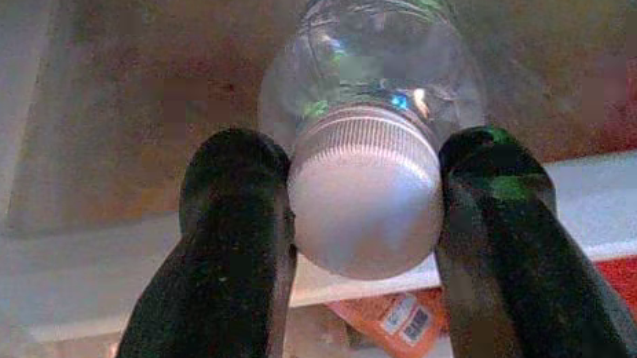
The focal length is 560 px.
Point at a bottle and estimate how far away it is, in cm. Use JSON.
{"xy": [374, 81], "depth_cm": 11.9}
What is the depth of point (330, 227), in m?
0.092
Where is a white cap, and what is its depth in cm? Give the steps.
Location: (365, 193)
Opposite edges: (356, 105), (373, 279)
Size in pixels = sqrt((373 - 356)**2 + (279 - 105)**2) = 175 px
Actual size ~ 3.0 cm
Depth = focal length * actual size / size in pixels = 560 * 3.0 / 175 = 9.6 cm
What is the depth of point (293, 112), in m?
0.125
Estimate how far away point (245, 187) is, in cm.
7.8
